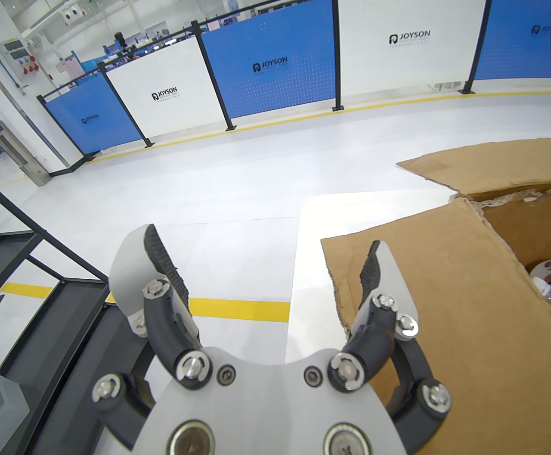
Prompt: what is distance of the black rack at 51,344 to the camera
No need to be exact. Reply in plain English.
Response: Looks like 2 feet.

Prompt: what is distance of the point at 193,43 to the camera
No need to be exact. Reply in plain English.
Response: Looks like 7 feet.

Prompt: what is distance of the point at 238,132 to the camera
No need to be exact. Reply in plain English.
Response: Looks like 9 feet.

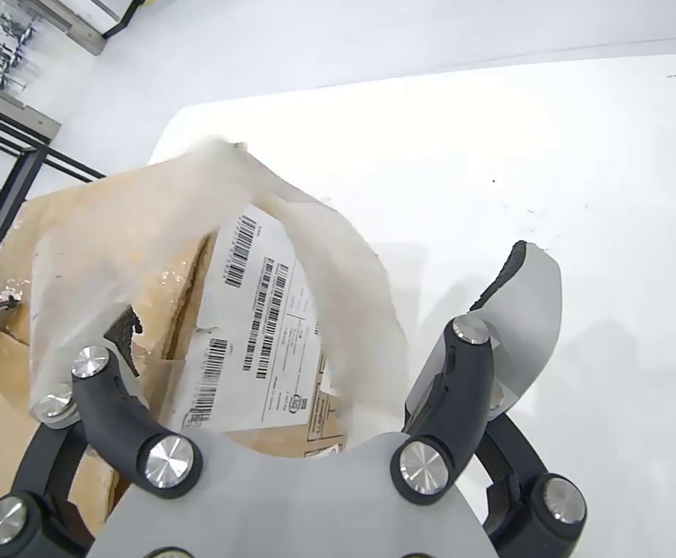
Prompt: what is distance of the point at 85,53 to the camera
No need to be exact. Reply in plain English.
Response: Looks like 12 feet.

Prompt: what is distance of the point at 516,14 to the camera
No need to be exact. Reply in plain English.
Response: Looks like 3 feet.

